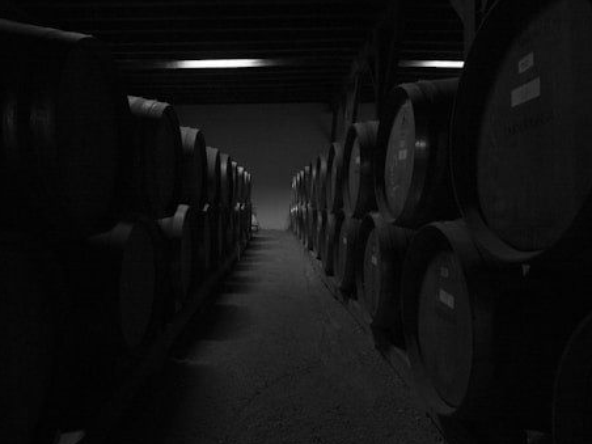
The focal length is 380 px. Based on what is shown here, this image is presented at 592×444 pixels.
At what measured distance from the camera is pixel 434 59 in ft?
28.0

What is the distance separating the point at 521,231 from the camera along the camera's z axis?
1.13 m

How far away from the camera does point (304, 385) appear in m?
2.21

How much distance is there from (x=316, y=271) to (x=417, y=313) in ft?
11.9

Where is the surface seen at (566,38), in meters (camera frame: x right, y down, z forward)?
(0.65, -0.44, 0.96)

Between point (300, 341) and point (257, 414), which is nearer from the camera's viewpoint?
point (257, 414)

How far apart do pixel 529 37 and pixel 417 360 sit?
138cm

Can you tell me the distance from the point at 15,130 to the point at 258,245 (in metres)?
8.00

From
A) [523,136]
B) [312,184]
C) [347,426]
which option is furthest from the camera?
[312,184]

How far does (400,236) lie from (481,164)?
1028mm

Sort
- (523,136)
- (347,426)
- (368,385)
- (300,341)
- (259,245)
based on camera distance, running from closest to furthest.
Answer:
(523,136), (347,426), (368,385), (300,341), (259,245)

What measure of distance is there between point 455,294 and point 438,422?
587 millimetres

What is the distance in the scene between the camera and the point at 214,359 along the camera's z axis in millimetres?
2532

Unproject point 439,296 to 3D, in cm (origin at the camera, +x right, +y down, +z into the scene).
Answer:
(59, 31, 163)

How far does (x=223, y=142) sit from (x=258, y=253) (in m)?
6.66

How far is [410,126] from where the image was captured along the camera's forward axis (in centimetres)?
204

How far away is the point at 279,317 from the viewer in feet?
11.4

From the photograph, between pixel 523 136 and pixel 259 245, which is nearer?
pixel 523 136

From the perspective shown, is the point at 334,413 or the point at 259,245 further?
the point at 259,245

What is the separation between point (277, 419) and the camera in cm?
185

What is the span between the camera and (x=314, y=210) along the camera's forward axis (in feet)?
18.0

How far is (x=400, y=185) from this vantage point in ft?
7.01

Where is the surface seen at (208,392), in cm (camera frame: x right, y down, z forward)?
(-49, 94, 209)
